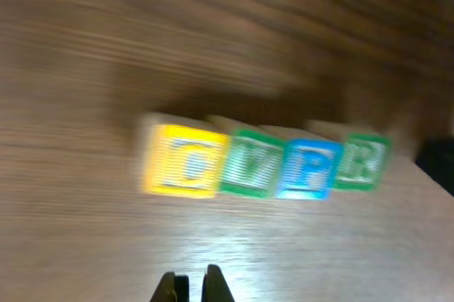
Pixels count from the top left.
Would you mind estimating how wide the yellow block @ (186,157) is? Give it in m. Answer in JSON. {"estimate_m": 0.030}
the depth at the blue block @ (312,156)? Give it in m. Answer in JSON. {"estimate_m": 0.142}
